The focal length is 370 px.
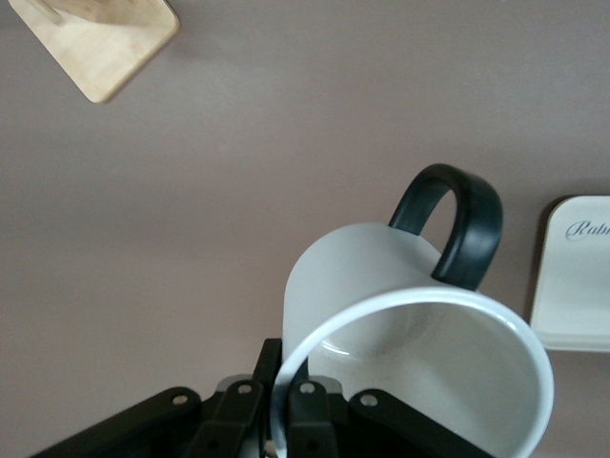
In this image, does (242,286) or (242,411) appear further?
(242,286)

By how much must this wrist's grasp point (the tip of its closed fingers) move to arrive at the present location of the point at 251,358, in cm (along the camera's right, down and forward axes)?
(-8.1, 13.8, 42.5)

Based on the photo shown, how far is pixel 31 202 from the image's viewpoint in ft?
1.79

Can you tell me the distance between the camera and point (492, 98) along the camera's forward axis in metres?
0.44

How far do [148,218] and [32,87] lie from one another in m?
0.23

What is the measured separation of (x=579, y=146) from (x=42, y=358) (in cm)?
87.5

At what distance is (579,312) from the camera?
1.649ft

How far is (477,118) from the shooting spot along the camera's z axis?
448 millimetres

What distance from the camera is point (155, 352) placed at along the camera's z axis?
605 mm

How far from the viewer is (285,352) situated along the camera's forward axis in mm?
125

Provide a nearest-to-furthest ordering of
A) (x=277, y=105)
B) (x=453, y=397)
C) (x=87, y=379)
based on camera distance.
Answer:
(x=453, y=397) → (x=277, y=105) → (x=87, y=379)

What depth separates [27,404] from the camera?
670 millimetres

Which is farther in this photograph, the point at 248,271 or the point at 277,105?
the point at 248,271

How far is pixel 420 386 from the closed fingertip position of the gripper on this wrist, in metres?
0.06

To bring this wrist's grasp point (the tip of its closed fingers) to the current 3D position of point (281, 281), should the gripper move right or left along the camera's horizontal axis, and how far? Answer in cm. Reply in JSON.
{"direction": "left", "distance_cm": 2.8}

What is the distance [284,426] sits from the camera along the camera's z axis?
119 millimetres

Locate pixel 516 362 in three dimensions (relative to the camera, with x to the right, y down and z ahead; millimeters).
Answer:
(73, 45, 128)

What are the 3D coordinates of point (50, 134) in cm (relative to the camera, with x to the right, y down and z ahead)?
(-35.9, -13.8, 51.1)

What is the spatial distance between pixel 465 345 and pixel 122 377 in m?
0.64

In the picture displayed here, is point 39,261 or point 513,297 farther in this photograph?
point 39,261

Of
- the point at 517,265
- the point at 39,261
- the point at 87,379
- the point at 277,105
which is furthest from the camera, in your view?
the point at 87,379

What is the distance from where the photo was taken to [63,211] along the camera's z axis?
54.5cm

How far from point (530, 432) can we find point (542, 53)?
446 millimetres

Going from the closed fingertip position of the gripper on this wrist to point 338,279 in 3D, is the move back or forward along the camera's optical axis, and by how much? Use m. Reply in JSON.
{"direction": "back", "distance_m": 0.041}

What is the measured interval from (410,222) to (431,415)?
8.5cm

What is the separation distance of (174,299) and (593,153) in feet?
1.97

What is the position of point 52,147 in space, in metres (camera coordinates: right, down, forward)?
(-0.360, -0.121, 0.517)
